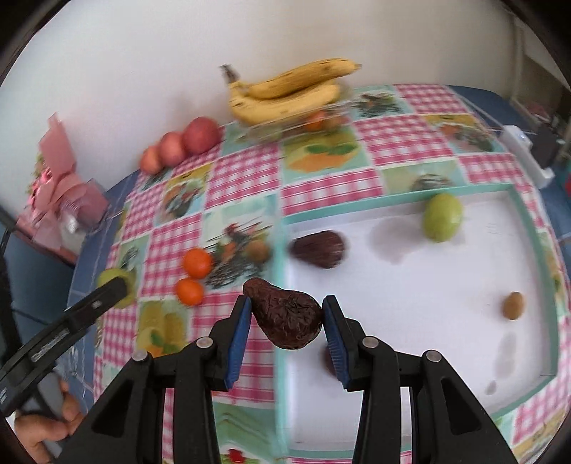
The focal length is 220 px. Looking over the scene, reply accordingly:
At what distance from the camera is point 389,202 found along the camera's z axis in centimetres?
20.0

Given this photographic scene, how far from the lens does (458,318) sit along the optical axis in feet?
0.484

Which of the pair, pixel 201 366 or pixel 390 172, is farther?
pixel 390 172

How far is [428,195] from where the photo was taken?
185 millimetres

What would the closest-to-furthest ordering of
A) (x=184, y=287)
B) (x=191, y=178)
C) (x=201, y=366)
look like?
(x=201, y=366)
(x=184, y=287)
(x=191, y=178)

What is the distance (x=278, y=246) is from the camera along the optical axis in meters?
0.212

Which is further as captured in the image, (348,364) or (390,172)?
(390,172)

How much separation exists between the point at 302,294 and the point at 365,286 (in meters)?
0.102

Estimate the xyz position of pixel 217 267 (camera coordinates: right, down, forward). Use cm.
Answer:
(-8.4, 2.8, 26.5)

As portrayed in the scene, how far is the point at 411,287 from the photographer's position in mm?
178

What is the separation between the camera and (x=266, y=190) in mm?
284

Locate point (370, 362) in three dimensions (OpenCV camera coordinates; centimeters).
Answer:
(3.1, 4.2, 6.7)

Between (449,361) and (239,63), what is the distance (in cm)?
54.8

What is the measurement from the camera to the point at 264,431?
6.30 inches

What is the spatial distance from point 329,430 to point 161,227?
379mm

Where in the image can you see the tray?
(527, 222)

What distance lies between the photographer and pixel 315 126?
0.303m

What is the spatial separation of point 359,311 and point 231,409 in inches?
6.67
